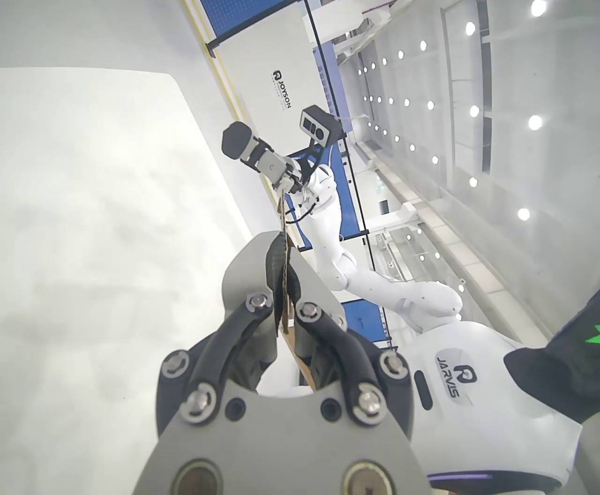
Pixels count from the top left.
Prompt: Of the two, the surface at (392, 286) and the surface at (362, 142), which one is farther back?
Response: The surface at (362, 142)

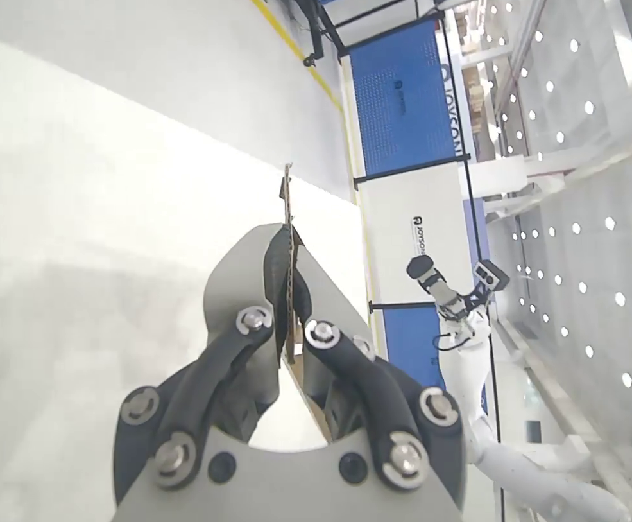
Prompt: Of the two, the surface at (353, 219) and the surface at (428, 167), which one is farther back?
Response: The surface at (428, 167)

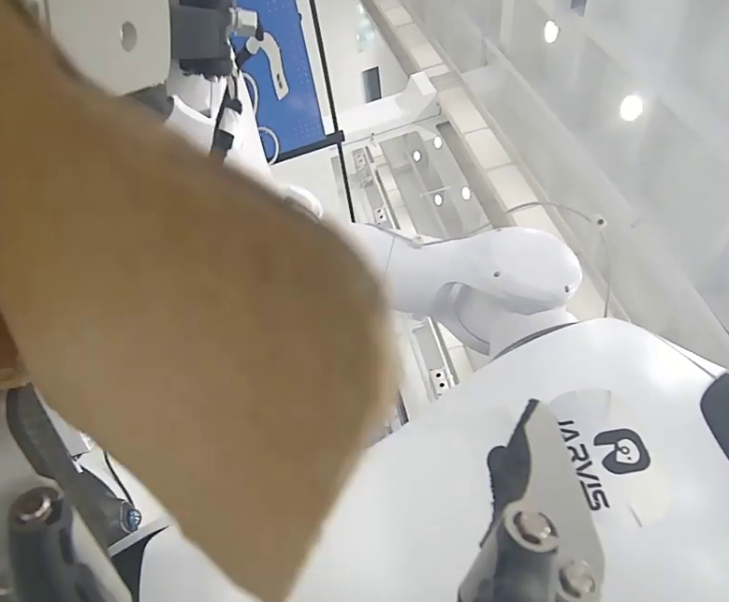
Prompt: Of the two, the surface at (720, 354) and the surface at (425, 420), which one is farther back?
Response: The surface at (720, 354)

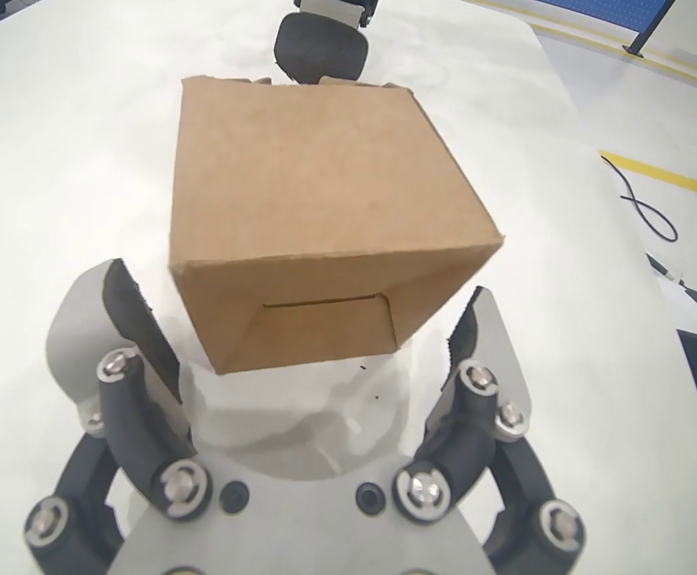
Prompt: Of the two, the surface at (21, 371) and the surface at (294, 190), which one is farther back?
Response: The surface at (21, 371)

